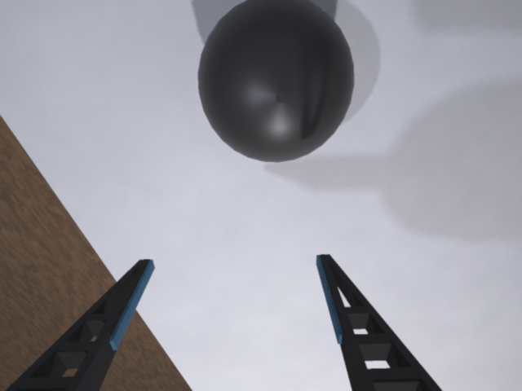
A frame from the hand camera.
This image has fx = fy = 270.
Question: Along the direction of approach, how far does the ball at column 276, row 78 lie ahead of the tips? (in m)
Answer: 0.027 m.

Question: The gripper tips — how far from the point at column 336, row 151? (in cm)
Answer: 11.4 cm.

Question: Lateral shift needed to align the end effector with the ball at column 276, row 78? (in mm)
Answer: Right: 15 mm.

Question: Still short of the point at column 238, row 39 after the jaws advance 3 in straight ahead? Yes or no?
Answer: No.

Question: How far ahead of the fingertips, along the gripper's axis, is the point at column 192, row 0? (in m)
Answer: 0.097 m.

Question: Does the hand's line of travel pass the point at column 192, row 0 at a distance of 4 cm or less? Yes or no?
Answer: No.

